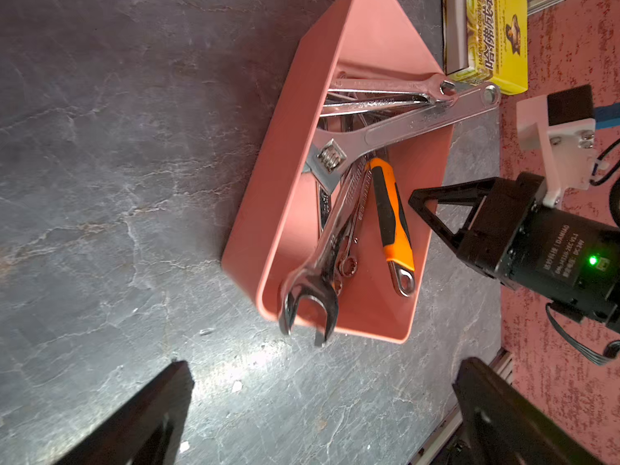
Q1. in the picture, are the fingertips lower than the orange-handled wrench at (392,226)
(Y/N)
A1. Y

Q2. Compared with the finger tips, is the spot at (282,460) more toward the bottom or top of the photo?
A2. Bottom

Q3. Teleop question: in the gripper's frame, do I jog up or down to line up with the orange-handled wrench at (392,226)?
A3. Down

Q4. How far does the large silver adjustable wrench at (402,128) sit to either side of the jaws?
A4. Right: 73 millimeters

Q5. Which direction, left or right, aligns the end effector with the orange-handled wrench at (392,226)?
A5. Right

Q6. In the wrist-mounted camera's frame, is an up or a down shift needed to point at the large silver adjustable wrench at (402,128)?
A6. Up

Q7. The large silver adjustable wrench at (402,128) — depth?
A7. About 260 millimeters

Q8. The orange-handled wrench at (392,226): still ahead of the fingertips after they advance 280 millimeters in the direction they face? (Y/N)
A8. N

